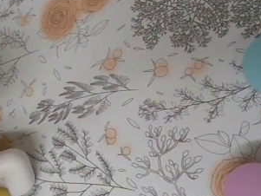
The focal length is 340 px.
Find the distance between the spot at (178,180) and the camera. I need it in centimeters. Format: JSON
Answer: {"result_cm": 25.5}
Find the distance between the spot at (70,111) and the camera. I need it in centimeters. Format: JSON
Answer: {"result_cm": 30.4}
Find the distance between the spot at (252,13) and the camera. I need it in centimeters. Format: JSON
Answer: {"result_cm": 25.3}
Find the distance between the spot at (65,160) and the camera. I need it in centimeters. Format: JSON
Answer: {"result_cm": 29.8}
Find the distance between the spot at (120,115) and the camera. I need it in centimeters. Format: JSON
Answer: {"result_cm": 28.3}
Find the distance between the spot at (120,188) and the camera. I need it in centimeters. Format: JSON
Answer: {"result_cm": 27.2}
